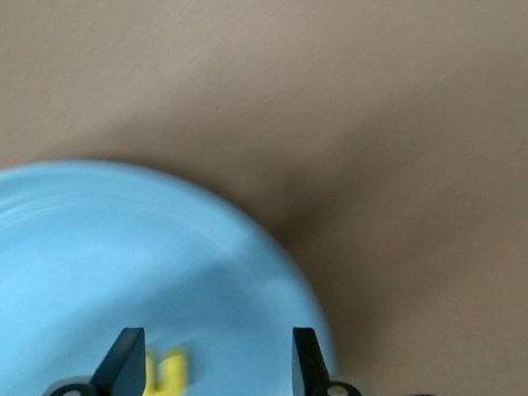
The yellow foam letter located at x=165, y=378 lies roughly 2 inches from the fingertips.
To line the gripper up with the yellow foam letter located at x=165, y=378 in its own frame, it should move 1 inch left and 1 inch down.
